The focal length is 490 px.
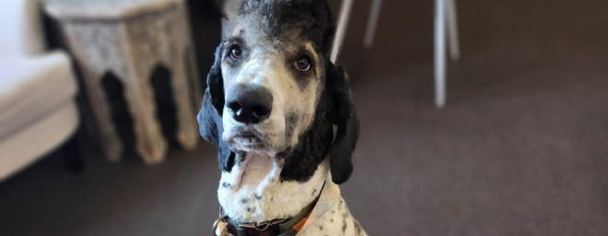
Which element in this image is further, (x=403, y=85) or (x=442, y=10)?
(x=403, y=85)

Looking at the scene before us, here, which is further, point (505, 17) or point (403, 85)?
point (505, 17)

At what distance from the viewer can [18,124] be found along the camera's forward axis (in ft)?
4.73

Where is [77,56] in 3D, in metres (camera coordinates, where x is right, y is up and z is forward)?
(-0.76, 0.21, 1.66)

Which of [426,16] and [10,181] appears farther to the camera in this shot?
[426,16]

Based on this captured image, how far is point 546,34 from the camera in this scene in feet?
9.92

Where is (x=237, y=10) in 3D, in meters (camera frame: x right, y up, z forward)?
(-0.09, 0.14, 0.65)

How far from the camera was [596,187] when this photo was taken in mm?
1738

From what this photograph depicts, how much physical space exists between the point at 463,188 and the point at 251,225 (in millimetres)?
1230

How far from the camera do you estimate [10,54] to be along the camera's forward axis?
156cm

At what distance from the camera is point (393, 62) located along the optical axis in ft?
8.93

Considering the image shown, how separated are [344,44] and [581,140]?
4.51ft

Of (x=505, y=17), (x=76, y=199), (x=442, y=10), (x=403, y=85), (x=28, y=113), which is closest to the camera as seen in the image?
(x=28, y=113)

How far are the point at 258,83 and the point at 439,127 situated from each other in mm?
1680

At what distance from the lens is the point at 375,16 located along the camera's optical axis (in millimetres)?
3043

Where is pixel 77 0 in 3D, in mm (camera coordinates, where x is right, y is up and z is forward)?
(-731, 380, 1600)

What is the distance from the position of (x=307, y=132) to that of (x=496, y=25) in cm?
284

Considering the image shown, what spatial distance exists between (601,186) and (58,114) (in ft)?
6.14

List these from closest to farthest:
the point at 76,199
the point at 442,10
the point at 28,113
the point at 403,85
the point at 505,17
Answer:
the point at 28,113, the point at 76,199, the point at 442,10, the point at 403,85, the point at 505,17

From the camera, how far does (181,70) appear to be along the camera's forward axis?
1.79 m

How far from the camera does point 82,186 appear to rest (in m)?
1.79

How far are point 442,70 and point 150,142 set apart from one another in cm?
128

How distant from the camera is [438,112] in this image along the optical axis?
222 cm
